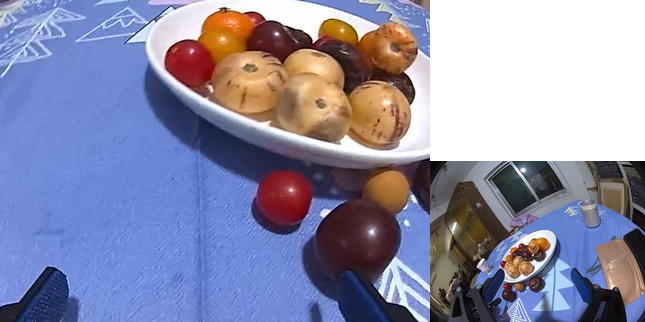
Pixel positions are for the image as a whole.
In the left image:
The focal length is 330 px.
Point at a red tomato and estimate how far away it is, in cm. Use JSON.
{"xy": [282, 197], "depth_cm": 14.6}
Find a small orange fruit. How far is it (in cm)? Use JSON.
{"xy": [385, 189], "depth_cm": 14.9}
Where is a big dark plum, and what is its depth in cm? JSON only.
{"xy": [357, 239], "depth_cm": 12.1}
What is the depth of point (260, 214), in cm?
16.7
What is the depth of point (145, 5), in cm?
37.6
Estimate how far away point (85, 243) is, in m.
0.15
